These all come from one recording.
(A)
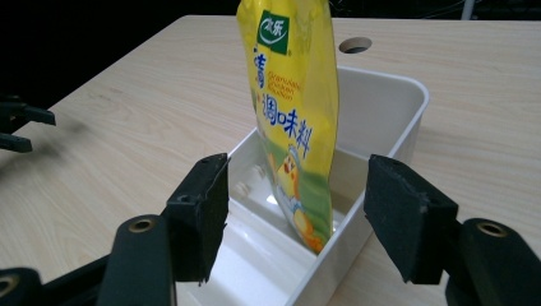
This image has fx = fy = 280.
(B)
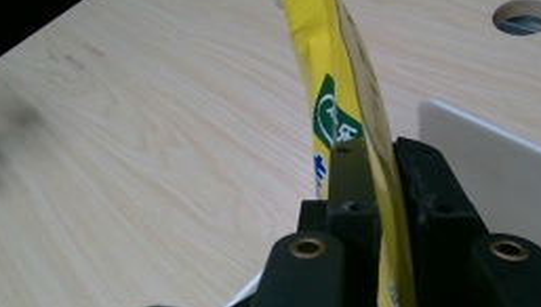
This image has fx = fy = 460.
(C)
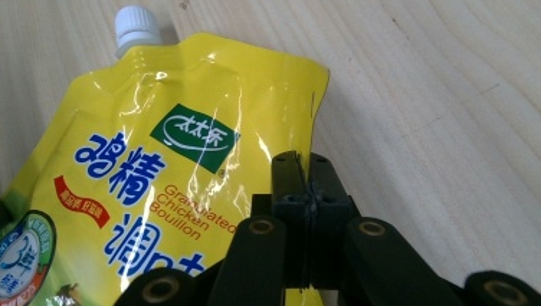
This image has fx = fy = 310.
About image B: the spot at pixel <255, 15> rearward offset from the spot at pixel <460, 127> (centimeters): 28.3
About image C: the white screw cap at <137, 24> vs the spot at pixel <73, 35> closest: white screw cap at <137, 24>
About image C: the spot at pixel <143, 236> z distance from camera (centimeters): 11.3
